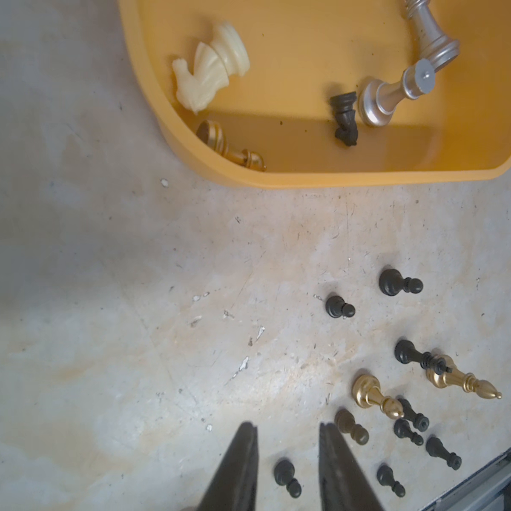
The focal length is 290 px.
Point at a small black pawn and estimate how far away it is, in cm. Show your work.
Pixel: (394, 282)
Endpoints: (380, 277), (417, 292)
Apparent size = sqrt((417 - 380)^2 + (292 - 277)^2) = 40 px
Actual size: about 2.9 cm
Depth = focal length * actual size / apparent size = 290 * 2.9 / 40 = 21.0 cm
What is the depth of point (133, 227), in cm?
15.4
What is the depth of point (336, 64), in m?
0.196
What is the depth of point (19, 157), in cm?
13.2
